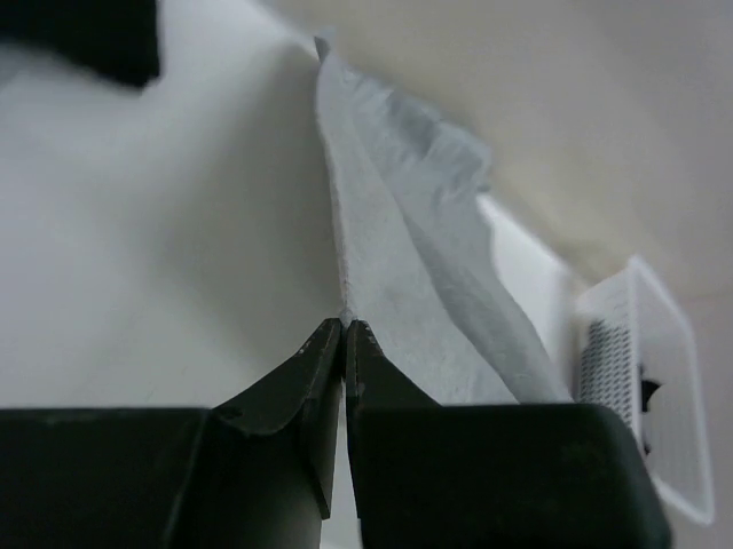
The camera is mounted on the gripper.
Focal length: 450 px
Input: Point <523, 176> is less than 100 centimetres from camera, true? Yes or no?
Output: yes
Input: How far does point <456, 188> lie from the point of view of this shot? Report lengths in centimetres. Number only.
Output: 55.9
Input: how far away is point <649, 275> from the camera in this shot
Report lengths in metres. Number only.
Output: 0.730
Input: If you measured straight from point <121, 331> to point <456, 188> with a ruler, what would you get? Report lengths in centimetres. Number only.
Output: 41.1
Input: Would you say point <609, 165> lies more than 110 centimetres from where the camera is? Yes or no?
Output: no
